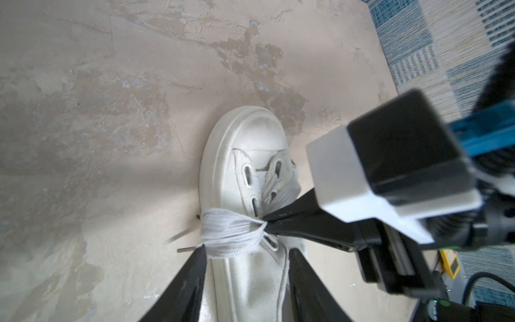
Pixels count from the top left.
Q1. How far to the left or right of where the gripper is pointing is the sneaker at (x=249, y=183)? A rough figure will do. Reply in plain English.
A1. Roughly 4 mm right for the sneaker at (x=249, y=183).

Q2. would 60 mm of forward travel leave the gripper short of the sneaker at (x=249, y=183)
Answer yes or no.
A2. Yes

